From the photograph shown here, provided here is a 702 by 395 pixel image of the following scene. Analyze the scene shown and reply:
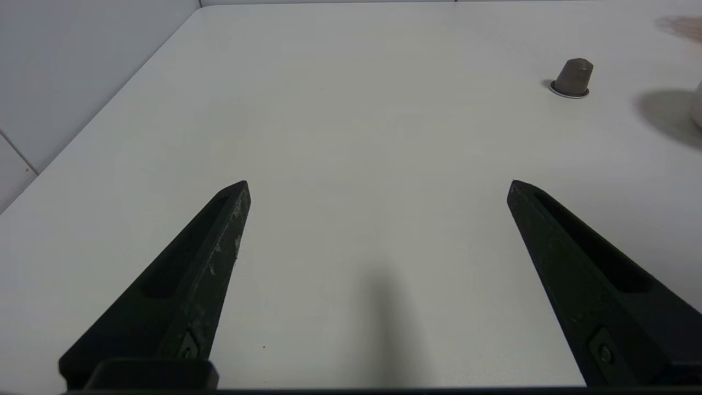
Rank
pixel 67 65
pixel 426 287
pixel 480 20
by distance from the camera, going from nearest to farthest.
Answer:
1. pixel 426 287
2. pixel 67 65
3. pixel 480 20

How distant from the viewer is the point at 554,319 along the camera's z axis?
0.612ft

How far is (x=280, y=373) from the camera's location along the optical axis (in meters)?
0.17

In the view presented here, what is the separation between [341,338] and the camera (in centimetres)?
18.3

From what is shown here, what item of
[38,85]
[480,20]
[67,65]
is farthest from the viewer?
[480,20]

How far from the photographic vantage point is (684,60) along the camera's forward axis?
388 millimetres

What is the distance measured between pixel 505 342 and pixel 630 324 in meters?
0.12

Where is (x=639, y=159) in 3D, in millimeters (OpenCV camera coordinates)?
(229, -28, 275)

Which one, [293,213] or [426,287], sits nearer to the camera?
[426,287]

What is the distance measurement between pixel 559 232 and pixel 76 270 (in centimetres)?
25.6

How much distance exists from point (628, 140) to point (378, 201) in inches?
8.73

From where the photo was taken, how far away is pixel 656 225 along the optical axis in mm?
228

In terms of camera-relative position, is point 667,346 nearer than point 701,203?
Yes

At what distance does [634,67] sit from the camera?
1.247 ft

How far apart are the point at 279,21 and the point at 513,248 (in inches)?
17.46

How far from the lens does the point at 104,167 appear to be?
282 millimetres

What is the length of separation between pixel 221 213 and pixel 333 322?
0.11 m

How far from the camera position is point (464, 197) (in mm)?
250

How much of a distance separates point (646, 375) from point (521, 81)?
35.8cm

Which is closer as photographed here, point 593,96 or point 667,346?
point 667,346

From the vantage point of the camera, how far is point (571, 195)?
0.25m

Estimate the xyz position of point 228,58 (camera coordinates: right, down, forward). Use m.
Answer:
(-0.141, -0.162, 0.417)

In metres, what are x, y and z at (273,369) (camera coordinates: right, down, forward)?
(-0.036, 0.086, 0.173)
